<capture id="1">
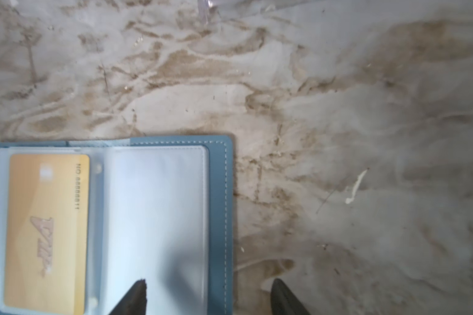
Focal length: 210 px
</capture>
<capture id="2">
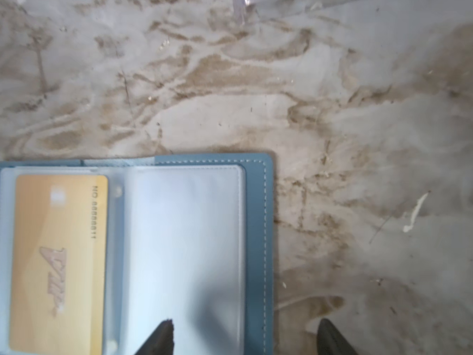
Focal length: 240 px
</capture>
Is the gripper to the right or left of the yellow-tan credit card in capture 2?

right

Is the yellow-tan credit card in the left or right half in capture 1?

left

